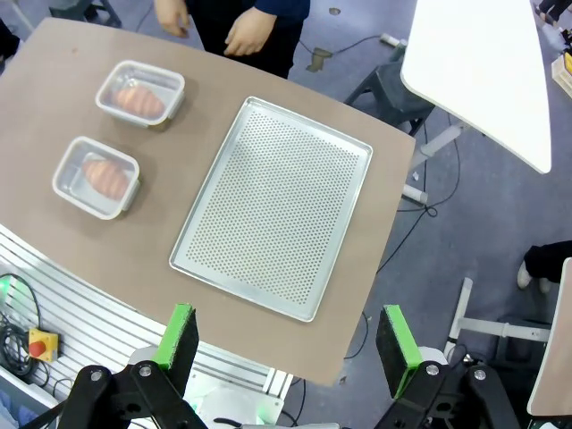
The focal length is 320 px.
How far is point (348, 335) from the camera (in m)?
0.632
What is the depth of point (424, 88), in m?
0.758
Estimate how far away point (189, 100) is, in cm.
67.9
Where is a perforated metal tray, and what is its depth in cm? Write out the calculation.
Location: (276, 205)
Opposite edges: (238, 296), (312, 120)
Span in the image = √((312 - 238)² + (296 - 120)²) = 191 px
Real span ≈ 40.7 cm
Distance = focal length × real span / span in the image = 320 × 40.7 / 191 = 68.2 cm
